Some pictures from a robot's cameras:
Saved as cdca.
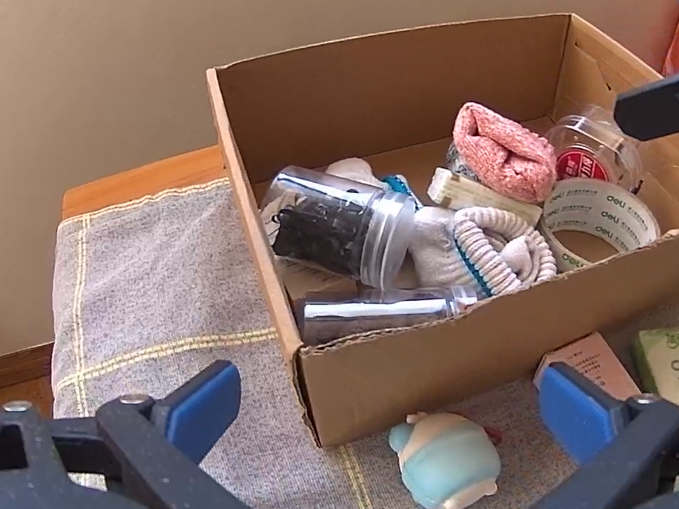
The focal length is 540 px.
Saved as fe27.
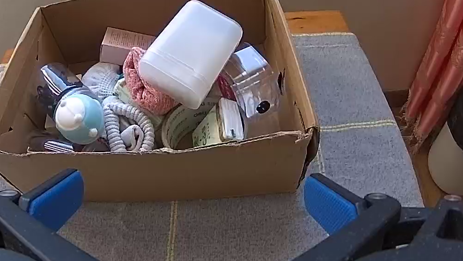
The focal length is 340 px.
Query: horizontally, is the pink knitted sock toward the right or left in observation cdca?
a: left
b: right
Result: b
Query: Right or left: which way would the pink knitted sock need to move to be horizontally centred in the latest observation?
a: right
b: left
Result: a
